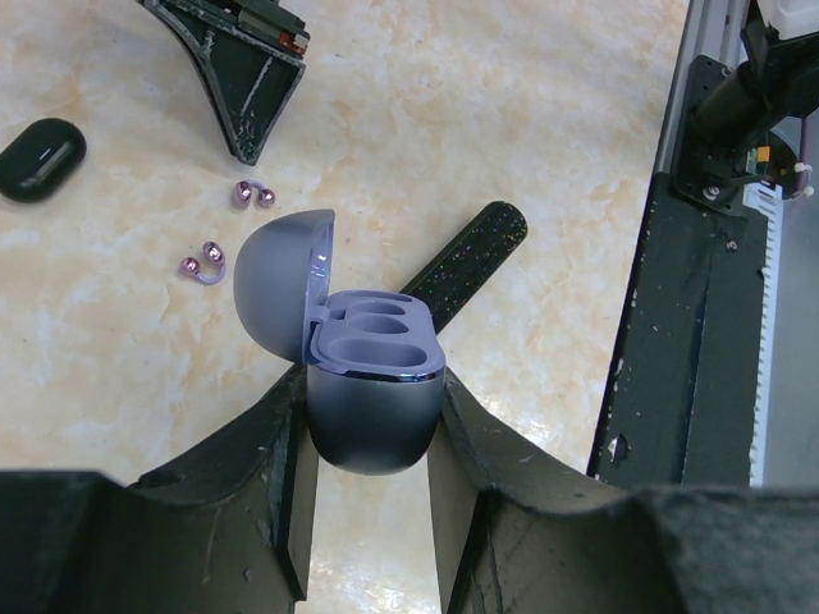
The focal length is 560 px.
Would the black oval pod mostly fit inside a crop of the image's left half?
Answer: Yes.
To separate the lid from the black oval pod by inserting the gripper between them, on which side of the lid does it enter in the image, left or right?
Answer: Left.
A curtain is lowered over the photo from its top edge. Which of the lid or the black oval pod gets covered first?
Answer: The black oval pod.
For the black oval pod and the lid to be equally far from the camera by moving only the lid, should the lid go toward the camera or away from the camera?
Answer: Away from the camera.
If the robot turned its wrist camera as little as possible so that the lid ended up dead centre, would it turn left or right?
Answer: Left.
